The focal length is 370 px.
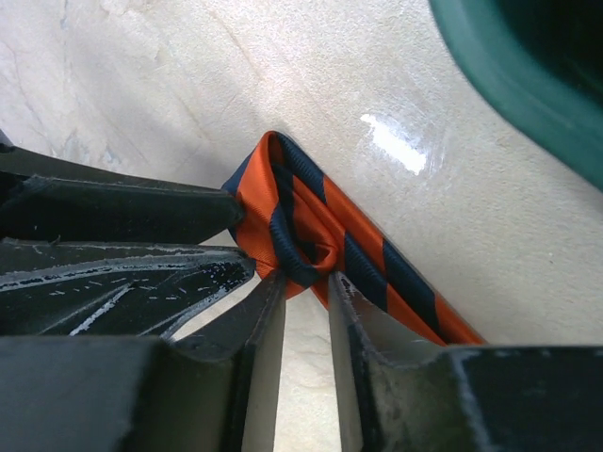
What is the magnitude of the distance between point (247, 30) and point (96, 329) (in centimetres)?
12.5

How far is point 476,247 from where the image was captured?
0.125 meters

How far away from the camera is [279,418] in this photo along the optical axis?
8.24 inches

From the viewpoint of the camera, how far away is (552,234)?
0.111m

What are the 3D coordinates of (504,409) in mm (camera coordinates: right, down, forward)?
(16, 15, 30)

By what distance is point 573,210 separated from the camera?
107mm

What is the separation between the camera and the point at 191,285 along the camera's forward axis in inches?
4.56

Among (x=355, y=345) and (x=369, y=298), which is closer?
(x=355, y=345)

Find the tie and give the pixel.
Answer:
(349,226)

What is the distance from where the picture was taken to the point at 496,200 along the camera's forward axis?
0.117 metres

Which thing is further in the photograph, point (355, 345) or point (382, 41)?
point (382, 41)

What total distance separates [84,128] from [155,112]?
78mm

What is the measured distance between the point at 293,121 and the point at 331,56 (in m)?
0.029

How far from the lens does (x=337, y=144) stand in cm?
14.3

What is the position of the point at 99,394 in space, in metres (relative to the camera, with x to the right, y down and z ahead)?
(-0.018, 0.014, 0.031)

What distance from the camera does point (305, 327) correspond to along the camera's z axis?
0.585 ft

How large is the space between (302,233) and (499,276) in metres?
0.073

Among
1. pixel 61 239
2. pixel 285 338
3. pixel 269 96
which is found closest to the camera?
pixel 61 239
